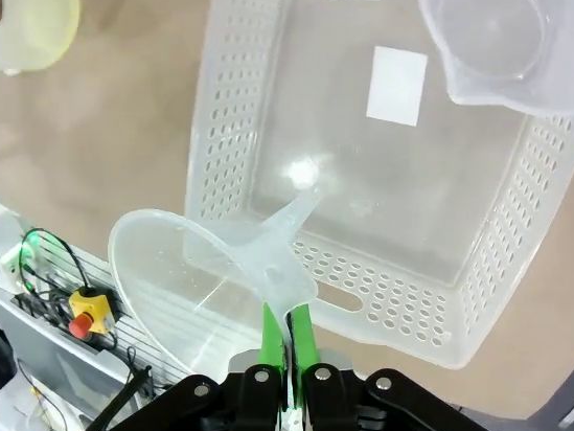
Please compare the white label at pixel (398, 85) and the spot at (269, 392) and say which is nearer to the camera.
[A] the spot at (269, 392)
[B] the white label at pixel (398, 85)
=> A
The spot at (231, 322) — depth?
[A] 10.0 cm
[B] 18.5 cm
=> B
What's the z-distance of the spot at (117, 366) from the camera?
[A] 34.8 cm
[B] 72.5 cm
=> B
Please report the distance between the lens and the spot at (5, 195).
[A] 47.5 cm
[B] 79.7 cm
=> A
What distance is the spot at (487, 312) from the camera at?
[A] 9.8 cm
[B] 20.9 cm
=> B
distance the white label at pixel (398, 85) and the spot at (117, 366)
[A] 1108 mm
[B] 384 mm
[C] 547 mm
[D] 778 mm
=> D
